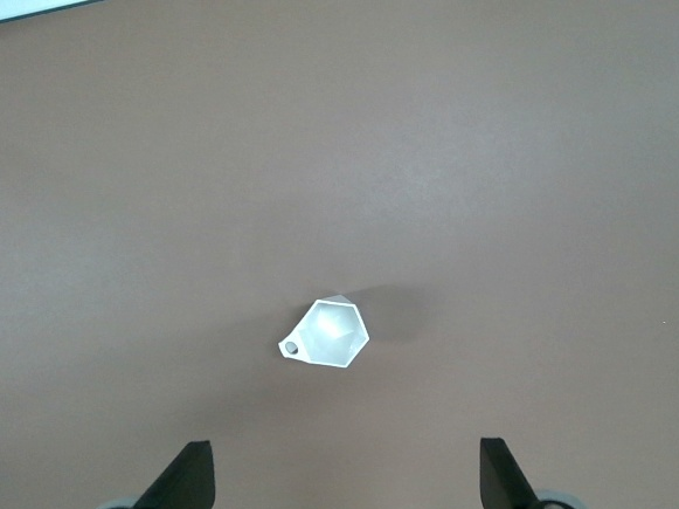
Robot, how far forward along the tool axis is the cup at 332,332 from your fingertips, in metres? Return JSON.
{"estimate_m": 0.443}
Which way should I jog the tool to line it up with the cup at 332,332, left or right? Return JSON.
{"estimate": "left"}
